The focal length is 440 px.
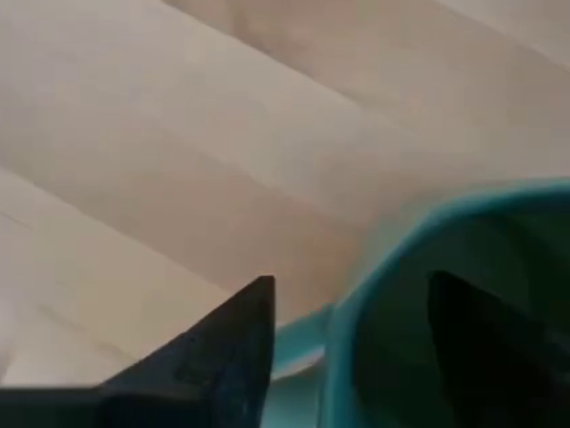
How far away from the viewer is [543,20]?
6.08 inches

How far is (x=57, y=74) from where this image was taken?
0.183m

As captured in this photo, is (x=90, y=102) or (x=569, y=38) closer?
(x=569, y=38)

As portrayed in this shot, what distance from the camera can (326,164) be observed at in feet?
0.560

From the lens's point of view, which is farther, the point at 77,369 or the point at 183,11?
the point at 77,369

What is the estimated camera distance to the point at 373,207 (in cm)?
16.9

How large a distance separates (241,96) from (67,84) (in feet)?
0.235

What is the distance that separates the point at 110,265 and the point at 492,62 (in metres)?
0.171

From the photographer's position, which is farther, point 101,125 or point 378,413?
point 101,125

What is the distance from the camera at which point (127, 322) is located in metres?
0.189

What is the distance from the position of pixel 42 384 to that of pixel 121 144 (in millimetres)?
111

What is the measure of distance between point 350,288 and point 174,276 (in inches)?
2.85

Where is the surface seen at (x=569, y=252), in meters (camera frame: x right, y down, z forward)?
(0.099, 0.013, 0.146)

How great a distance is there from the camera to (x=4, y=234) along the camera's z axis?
7.60 inches

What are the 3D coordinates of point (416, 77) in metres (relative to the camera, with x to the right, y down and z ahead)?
(0.049, -0.051, 0.163)

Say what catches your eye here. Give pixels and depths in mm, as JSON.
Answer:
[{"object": "green mug", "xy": [555, 315], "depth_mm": 150}]

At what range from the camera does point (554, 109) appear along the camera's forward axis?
0.513 feet

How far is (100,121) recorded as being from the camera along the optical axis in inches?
7.19
